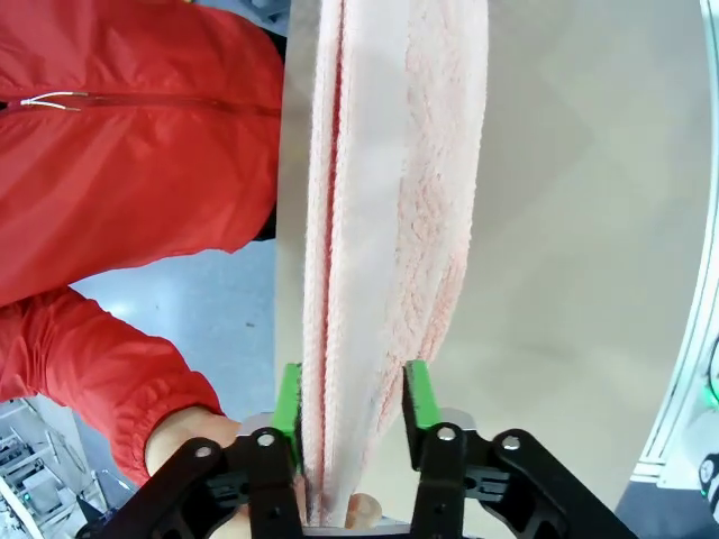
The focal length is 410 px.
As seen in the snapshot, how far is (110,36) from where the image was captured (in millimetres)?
301

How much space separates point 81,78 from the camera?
0.952 feet

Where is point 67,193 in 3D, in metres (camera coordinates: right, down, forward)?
(-0.279, -0.079, 0.316)

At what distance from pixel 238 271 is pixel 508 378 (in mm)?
1435

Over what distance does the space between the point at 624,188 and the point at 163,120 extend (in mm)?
538

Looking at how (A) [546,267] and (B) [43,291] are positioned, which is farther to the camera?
(A) [546,267]

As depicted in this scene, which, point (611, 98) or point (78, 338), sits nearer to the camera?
point (78, 338)

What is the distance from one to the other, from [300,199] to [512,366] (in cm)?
37.8

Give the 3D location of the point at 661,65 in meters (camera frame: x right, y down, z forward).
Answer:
(0.378, -0.263, 0.358)

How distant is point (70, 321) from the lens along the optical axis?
0.358 metres

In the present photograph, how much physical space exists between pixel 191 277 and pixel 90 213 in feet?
5.274

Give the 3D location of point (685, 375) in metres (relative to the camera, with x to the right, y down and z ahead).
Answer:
(0.571, 0.174, 0.532)

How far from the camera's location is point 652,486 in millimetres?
1410

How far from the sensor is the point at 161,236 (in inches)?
18.33

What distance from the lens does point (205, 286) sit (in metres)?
1.837

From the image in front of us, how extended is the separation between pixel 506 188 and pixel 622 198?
151 mm

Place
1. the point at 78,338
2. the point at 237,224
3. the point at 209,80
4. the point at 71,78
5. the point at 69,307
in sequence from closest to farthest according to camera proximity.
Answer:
the point at 71,78, the point at 78,338, the point at 69,307, the point at 209,80, the point at 237,224

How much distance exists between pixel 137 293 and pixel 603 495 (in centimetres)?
227.0

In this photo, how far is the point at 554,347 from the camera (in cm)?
48.4

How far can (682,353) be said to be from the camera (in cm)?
53.1

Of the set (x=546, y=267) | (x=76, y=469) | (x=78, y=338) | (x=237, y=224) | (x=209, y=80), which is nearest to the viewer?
(x=78, y=338)

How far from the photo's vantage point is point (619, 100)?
0.392 metres

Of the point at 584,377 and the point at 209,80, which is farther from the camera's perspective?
the point at 584,377
